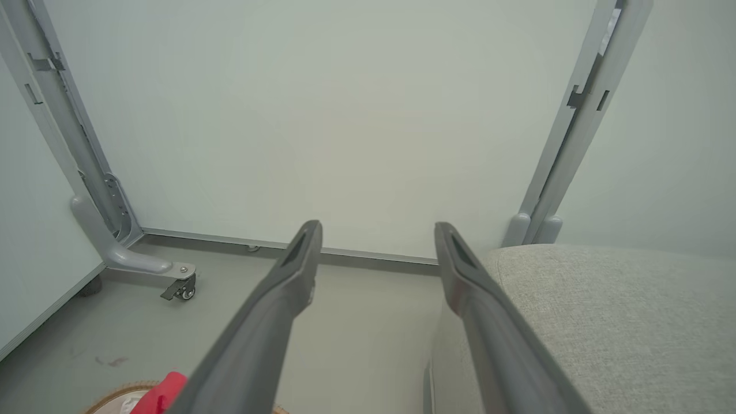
Between the spot at pixel (515,125) and the seat at (611,311), which is at greater depth?
(A) the seat at (611,311)
(B) the spot at pixel (515,125)
Answer: B
What's the depth of the spot at pixel (488,15) in this frame?
(A) 43.4 centimetres
(B) 25.2 centimetres
(C) 8.6 centimetres
(D) 14.7 centimetres
Answer: A
whats closer to the camera the spot at pixel (543,255) or the spot at pixel (77,244)
(A) the spot at pixel (543,255)
(B) the spot at pixel (77,244)
Answer: A
whats closer to the camera the spot at pixel (390,399) or the spot at pixel (330,289)
(A) the spot at pixel (330,289)
(B) the spot at pixel (390,399)
Answer: B
Give me the depth of the spot at pixel (365,229).
(A) 130.9 centimetres
(B) 35.1 centimetres
(C) 253.0 centimetres
(D) 67.8 centimetres
Answer: D
How far apart are the spot at pixel (390,399) and the seat at (611,311) in real space, point to point?
(A) 77.0 centimetres
(B) 39.6 centimetres
Answer: B
